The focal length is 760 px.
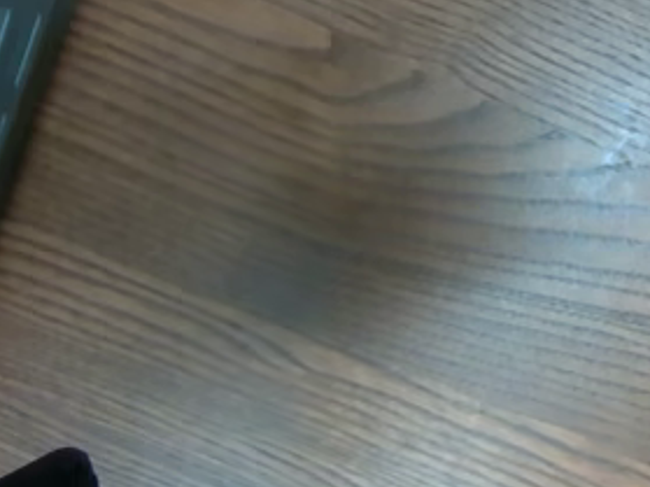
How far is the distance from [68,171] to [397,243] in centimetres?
13.7

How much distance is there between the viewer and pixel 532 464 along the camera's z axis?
328 mm

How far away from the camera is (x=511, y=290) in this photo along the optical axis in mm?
316

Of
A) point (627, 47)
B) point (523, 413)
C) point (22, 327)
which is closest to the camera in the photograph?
point (627, 47)

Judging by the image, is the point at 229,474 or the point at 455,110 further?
the point at 229,474

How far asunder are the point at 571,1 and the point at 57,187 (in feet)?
0.736

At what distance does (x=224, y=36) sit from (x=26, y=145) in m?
0.093

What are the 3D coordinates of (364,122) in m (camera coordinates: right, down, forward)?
(0.017, -0.050, 0.314)

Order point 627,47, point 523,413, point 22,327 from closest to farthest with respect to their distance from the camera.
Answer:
point 627,47 → point 523,413 → point 22,327

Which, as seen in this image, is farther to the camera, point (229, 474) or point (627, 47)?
point (229, 474)

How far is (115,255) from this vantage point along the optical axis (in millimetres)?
340

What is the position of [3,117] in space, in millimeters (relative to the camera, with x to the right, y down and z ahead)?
(-108, -44, 287)

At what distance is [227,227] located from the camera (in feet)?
1.083

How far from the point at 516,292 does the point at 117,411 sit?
179mm

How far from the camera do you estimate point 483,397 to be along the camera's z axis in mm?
326

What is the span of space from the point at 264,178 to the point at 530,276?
0.388ft

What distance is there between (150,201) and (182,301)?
0.144 ft

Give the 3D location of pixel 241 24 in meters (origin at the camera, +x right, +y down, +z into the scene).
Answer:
(-0.032, -0.088, 0.315)

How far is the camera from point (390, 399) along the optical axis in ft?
1.090

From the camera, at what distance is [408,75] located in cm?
30.7

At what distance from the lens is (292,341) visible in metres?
0.334

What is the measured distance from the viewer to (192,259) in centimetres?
33.5

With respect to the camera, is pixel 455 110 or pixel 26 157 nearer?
pixel 455 110
